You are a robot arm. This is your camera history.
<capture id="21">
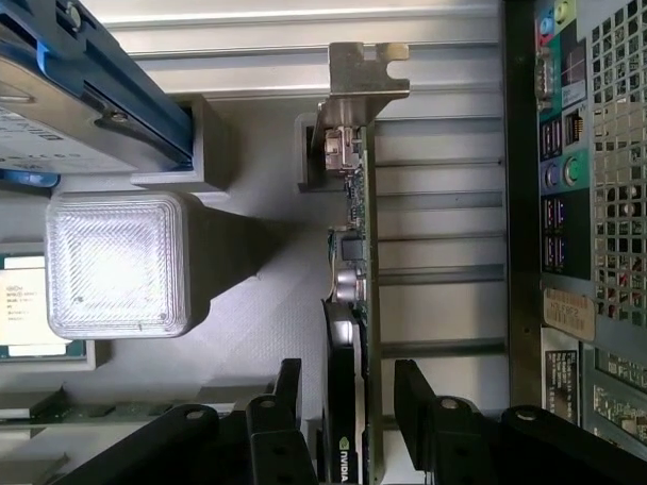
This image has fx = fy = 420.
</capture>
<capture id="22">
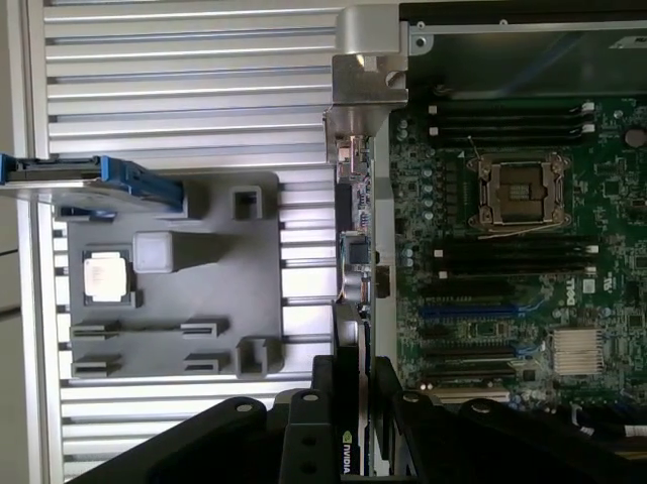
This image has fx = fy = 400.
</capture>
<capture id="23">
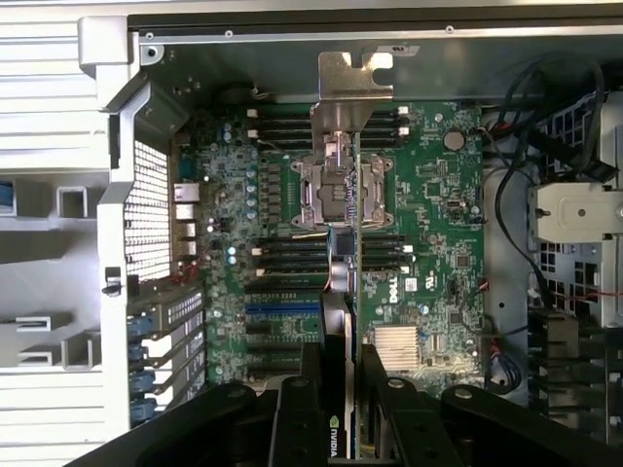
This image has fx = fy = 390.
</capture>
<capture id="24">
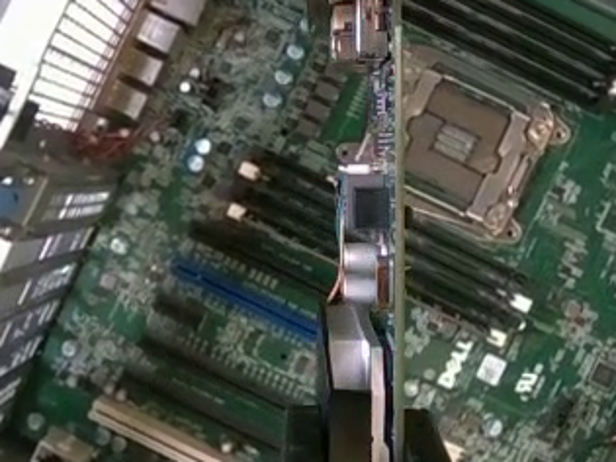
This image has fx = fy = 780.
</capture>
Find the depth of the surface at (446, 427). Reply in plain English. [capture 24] The surface at (446, 427) appears at a camera distance of 0.397 m.
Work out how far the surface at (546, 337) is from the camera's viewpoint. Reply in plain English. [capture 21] The camera's distance to the surface at (546, 337) comes out to 0.204 m.
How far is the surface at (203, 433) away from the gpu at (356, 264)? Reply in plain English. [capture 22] The direct distance between the surface at (203, 433) and the gpu at (356, 264) works out to 0.096 m.
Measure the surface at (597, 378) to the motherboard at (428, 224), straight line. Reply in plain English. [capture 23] The surface at (597, 378) and the motherboard at (428, 224) sit about 0.190 m from each other.
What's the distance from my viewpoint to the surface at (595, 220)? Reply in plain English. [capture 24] The surface at (595, 220) sits 0.389 m from the camera.
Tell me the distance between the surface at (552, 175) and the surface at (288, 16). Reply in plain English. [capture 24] The surface at (552, 175) and the surface at (288, 16) sit about 0.154 m from each other.
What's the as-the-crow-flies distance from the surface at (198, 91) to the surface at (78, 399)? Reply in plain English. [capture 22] The surface at (198, 91) and the surface at (78, 399) sit about 0.348 m from each other.
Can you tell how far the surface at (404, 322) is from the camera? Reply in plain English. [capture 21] From where the picture was taken, the surface at (404, 322) is about 0.224 m away.
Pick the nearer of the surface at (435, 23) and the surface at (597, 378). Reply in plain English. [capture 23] When the surface at (435, 23) and the surface at (597, 378) are compared by distance to the camera, the closer is the surface at (435, 23).
